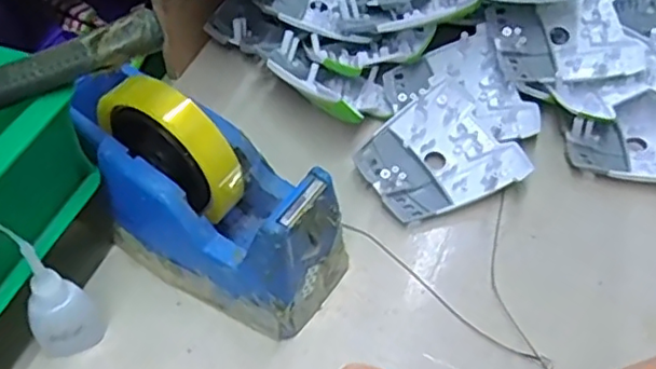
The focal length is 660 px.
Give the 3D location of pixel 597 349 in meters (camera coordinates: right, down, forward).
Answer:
(0.162, 0.099, 0.401)

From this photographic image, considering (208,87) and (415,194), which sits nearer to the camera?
(415,194)

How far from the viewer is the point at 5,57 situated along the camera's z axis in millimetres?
350

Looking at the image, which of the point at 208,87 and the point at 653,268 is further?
the point at 208,87

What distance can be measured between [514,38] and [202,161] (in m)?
0.274

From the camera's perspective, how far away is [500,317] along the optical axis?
1.356ft

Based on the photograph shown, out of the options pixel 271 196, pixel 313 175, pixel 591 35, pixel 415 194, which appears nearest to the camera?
pixel 313 175

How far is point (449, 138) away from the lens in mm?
500

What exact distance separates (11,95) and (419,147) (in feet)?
0.922

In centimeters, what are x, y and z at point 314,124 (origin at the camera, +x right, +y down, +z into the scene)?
(-1.1, -4.7, 52.1)

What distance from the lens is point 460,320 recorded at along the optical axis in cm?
41.4

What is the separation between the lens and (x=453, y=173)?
0.484 metres

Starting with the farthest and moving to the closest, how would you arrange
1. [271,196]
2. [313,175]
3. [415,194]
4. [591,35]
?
[591,35]
[415,194]
[271,196]
[313,175]

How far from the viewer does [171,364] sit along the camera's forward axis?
39.2cm

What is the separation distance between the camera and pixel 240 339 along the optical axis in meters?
0.403

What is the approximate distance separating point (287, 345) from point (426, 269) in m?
0.104

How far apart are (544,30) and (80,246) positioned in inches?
14.98

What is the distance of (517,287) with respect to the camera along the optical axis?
42.9cm

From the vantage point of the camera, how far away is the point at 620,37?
1.708 feet

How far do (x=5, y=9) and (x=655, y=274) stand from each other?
0.556m

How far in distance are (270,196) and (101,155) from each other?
4.02 inches

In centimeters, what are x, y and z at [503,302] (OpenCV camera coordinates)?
(11.1, 7.5, 42.2)

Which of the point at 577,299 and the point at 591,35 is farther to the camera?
the point at 591,35
